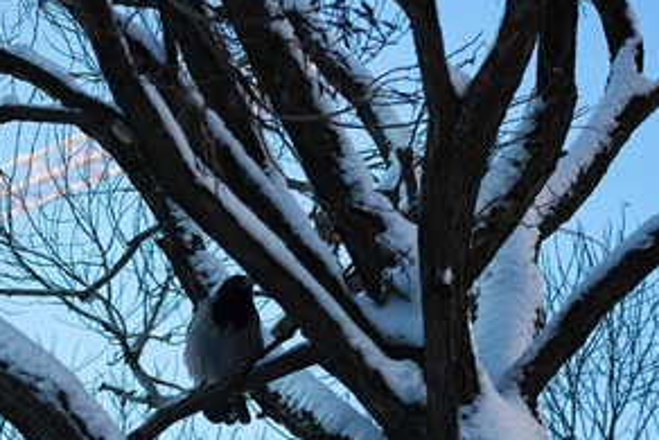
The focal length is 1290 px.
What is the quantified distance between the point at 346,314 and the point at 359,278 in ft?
3.53

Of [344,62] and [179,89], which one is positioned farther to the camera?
[344,62]

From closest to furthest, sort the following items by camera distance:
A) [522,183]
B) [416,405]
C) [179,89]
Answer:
[179,89], [416,405], [522,183]

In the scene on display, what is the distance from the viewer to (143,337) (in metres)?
6.59

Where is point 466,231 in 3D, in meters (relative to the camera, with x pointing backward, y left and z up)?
(-3.66, -0.38, -0.03)

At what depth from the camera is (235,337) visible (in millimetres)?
6396

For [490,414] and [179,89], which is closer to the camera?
[179,89]

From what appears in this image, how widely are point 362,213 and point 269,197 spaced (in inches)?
25.0

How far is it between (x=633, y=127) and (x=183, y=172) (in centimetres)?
271

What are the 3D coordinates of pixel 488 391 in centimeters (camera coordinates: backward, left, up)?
(-416, -51, -55)

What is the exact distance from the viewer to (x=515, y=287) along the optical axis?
17.3 feet

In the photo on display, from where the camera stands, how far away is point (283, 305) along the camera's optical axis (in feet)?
12.6

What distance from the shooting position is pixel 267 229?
379 centimetres

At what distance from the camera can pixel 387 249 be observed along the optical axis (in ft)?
15.4

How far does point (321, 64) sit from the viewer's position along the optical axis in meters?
5.06

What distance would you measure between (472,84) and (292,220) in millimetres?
1142

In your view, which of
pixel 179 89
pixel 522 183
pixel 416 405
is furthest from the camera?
pixel 522 183

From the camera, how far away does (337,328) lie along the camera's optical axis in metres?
3.91

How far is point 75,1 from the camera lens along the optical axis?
3094 millimetres

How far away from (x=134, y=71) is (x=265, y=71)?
1.37m

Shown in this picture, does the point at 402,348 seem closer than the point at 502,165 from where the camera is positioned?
Yes

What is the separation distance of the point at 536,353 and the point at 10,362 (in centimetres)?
183

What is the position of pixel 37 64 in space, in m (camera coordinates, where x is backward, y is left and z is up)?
(-3.83, 0.87, 0.46)
